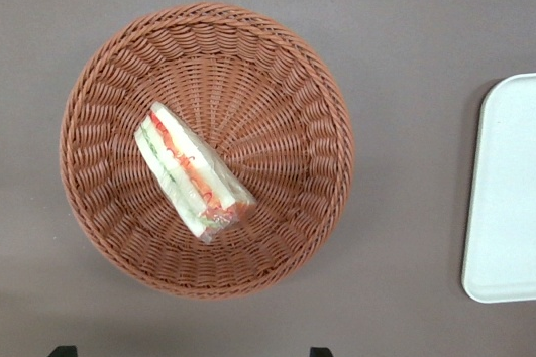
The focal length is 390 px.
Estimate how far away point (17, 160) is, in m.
0.443
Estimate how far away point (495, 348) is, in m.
0.511
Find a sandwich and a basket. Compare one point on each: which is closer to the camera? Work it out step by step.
Sandwich: at (193, 172), depth: about 34.4 cm
Basket: at (294, 212), depth: about 43.7 cm
Depths: 34.4 < 43.7
Closer: sandwich
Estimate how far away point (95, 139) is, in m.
0.407
